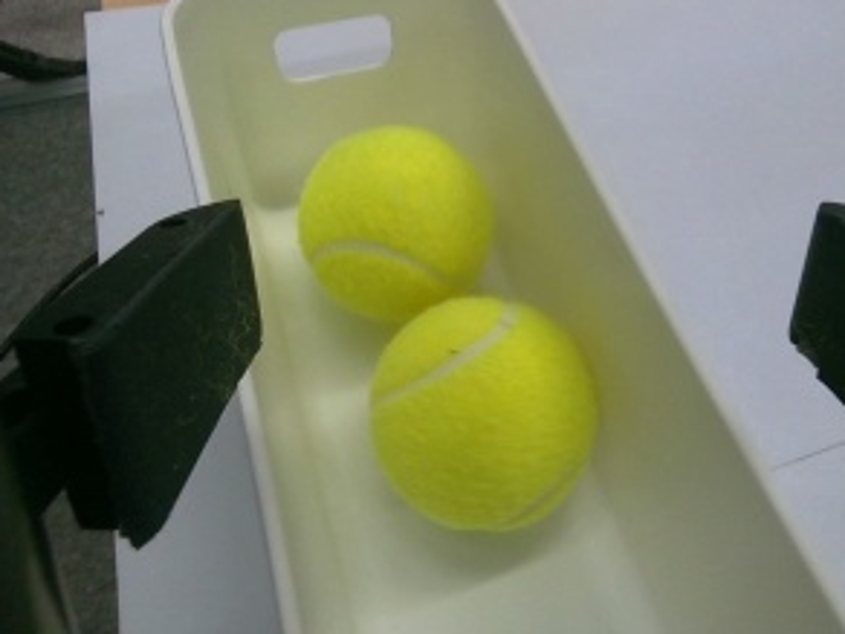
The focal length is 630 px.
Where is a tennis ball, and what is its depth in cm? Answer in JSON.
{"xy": [484, 395], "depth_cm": 16.2}
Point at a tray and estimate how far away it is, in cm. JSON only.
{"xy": [322, 47], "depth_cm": 30.1}
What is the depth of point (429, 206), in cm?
19.1
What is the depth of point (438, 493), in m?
0.169
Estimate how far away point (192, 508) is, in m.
0.201
